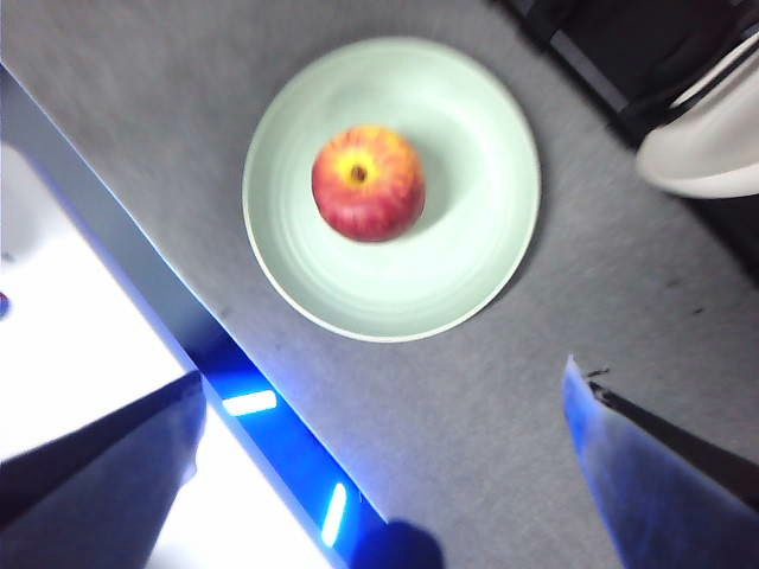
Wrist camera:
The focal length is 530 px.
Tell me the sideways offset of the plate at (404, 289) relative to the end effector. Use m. 0.012 m to the right
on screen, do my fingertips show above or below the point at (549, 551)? above
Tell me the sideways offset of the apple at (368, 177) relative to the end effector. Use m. 0.012 m to the left
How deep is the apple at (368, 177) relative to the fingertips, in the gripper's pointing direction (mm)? 200 mm
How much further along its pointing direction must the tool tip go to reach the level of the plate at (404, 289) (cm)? 23.3 cm
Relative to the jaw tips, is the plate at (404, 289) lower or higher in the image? higher
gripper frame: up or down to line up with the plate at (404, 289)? down
